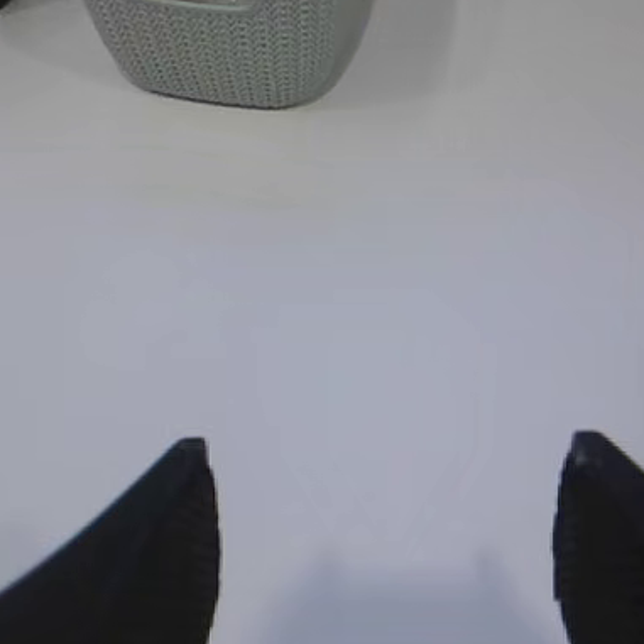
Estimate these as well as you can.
Is the basket @ column 229, row 38 sitting left or right of the fingertips? Should be left.
My hand camera: how far up or down to the basket @ column 229, row 38 from my aim? Use centimetres. Round it. Jog 1 centimeter up.
How far is the basket @ column 229, row 38 from where the picture was taken? Use centimetres. Round it. 44 centimeters.
